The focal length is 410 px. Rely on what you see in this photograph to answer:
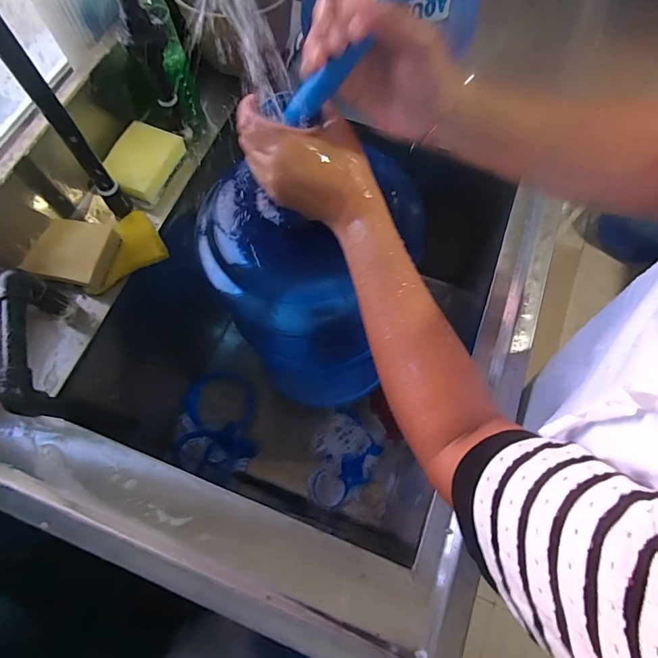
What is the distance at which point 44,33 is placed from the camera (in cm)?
57.4

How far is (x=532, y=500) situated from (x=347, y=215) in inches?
9.56

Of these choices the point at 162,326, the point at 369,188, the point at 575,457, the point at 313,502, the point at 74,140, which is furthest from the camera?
the point at 162,326

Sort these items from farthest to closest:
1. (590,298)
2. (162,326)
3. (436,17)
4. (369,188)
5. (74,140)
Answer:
(590,298), (162,326), (436,17), (74,140), (369,188)

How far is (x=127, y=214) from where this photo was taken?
1.778 feet

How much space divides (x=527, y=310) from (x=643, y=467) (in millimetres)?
314

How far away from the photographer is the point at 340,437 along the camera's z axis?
79.4cm

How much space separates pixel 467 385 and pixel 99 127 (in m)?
0.59

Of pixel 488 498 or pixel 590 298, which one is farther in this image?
pixel 590 298

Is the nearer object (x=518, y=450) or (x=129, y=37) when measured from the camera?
(x=518, y=450)

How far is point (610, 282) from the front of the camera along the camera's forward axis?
160.5 cm

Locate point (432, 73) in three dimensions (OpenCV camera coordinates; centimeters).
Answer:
(7.1, -17.5, 28.2)

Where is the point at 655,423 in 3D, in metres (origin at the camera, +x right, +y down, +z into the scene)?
(0.160, 0.046, 0.202)

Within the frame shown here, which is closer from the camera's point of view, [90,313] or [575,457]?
[575,457]

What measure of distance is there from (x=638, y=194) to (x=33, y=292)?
583 mm

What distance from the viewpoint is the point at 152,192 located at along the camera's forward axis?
0.54m

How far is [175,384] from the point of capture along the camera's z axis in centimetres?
83.8

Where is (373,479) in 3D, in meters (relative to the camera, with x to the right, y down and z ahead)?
(0.082, 0.277, 0.757)

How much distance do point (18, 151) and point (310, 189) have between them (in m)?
0.37

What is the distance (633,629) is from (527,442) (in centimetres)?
10.9

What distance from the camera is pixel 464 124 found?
1.065 ft

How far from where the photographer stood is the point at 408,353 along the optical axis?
0.32 meters

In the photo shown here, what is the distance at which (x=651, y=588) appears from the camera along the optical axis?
0.16 m
